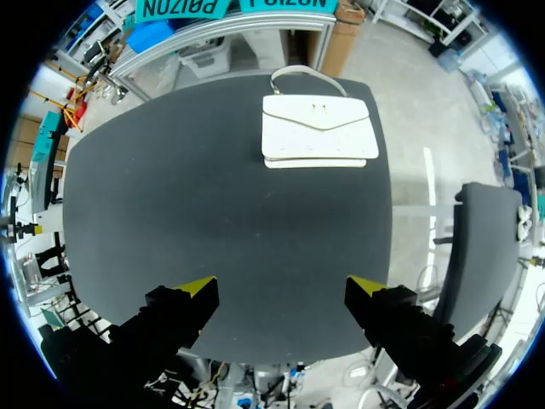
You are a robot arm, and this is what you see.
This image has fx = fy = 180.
1. i need the depth for the surface at (x=309, y=190)
A rough figure will do. Write numbers in words.
Thirty-three centimetres
2. Of the two, the surface at (x=230, y=97) and the handbag at (x=317, y=131), which is closest to the camera?
The handbag at (x=317, y=131)
3. What is the distance between the camera and the surface at (x=296, y=338)? A rough figure will do. Write numbers in words.
Thirty-three centimetres
4. how far is it the surface at (x=230, y=97) to the handbag at (x=317, y=131)
A rough figure will do. Write numbers in words.
Twenty-two centimetres
5. Which of the two, the surface at (x=131, y=152) or the surface at (x=408, y=130), is further from the camera?
The surface at (x=408, y=130)
6. Camera-to-surface at (x=172, y=258) range? A rough figure will do. Write numbers in words.
Thirty-three centimetres
7. Depth reading at the surface at (x=239, y=352)? A rough figure will do. Write numbers in words.
Thirty-three centimetres
